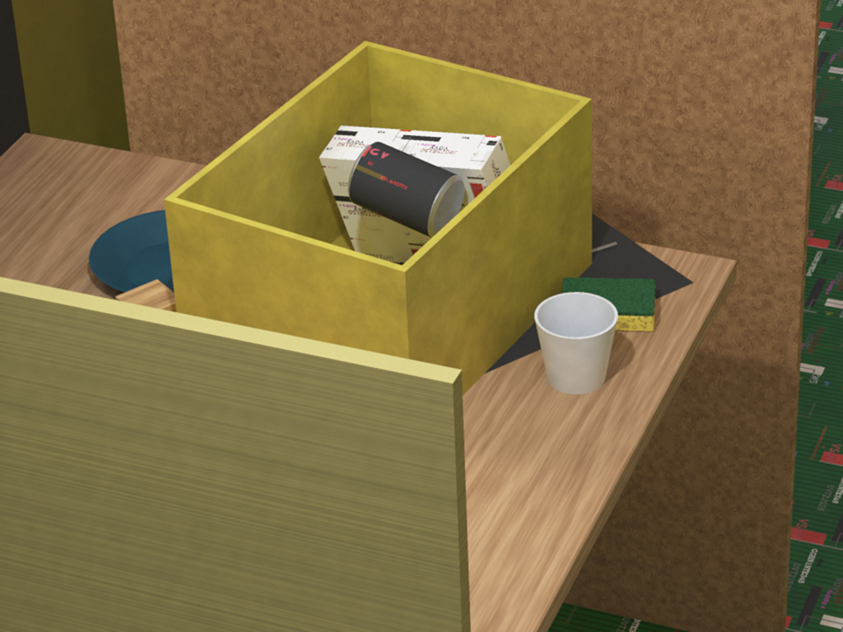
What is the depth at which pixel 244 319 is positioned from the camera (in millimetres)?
2744

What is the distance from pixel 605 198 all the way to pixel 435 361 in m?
0.731

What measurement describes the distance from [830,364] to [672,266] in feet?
4.413

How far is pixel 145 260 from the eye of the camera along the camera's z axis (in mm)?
3018

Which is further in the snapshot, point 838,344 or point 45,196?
point 838,344

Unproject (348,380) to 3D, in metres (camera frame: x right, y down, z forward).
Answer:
(-0.059, 0.052, 2.088)

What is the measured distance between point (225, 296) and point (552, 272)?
1.280 feet

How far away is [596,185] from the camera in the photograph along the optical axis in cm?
335.3

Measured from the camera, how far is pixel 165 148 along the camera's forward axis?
359.7 cm

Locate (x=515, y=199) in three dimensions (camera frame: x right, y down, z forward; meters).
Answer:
(0.102, -0.126, 2.759)

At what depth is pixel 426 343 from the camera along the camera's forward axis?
2.666 metres

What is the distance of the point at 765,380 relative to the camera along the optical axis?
11.222 ft

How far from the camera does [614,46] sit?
10.592ft

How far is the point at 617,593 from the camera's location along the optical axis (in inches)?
146.83

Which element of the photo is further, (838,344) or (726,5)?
(838,344)

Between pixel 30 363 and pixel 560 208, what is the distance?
0.831 metres

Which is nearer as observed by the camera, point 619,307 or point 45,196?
point 619,307

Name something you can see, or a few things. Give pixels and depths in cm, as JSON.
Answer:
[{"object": "cup", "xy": [576, 340], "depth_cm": 271.4}]
